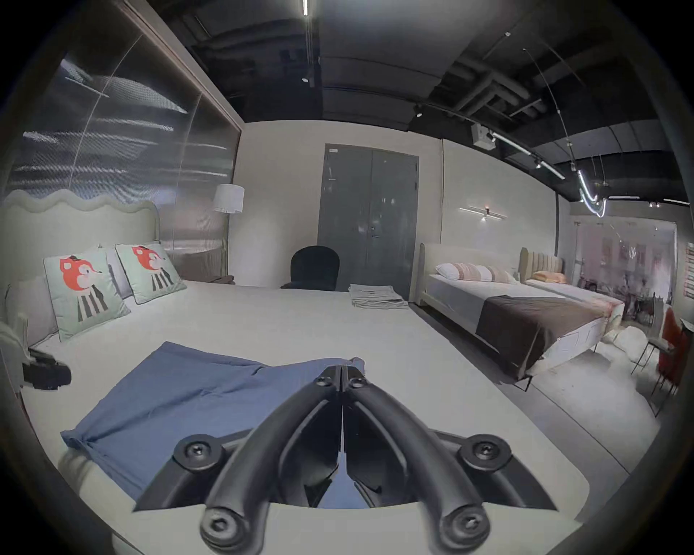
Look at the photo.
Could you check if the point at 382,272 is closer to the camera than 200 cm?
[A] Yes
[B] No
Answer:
B
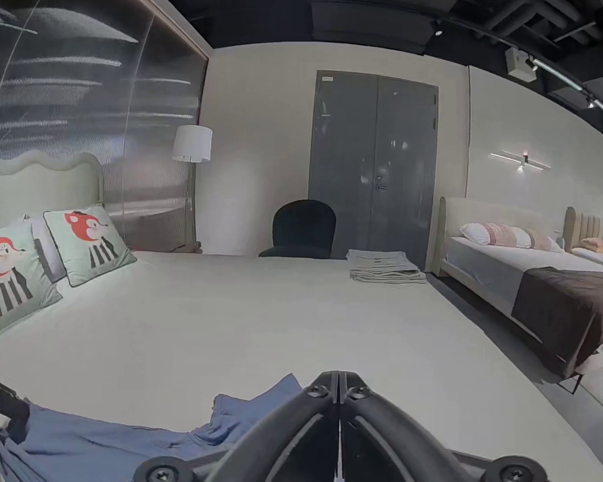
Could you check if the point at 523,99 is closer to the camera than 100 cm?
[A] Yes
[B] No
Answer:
B
